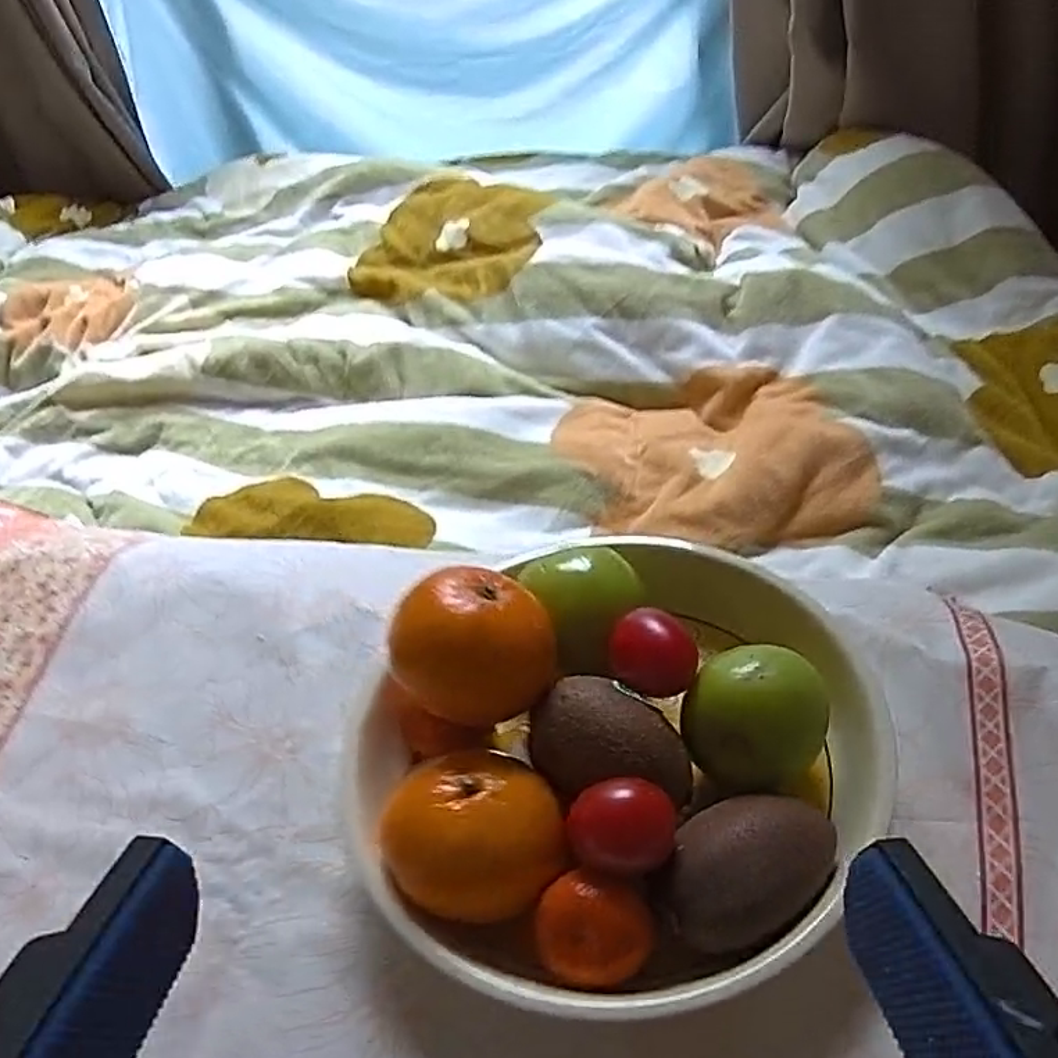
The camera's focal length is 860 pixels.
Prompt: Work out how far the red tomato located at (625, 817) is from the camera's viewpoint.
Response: 256 mm.

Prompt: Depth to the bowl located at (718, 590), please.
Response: It's 347 mm away.

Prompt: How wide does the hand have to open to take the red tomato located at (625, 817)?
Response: roughly 34 mm

